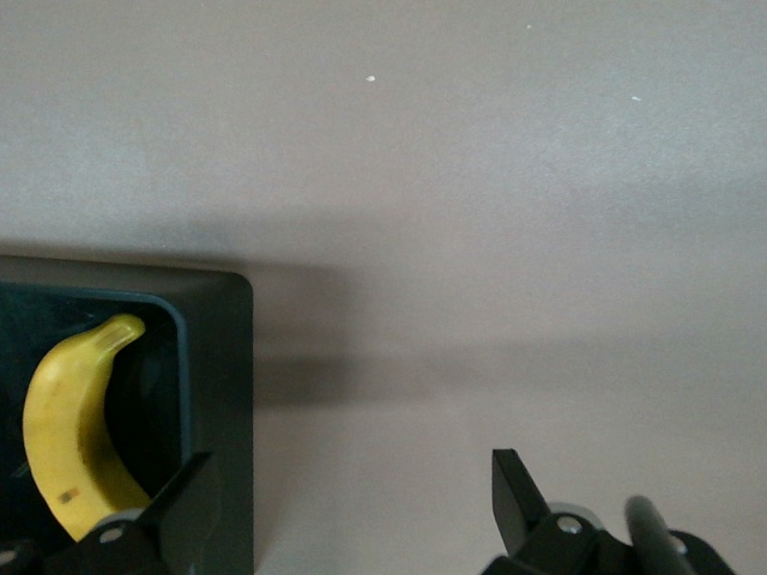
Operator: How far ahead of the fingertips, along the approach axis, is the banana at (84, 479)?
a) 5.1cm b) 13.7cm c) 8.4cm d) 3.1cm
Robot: c)
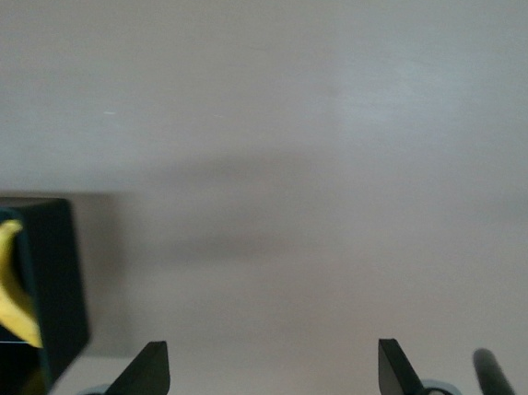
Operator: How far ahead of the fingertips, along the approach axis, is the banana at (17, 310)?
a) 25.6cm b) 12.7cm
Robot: a)
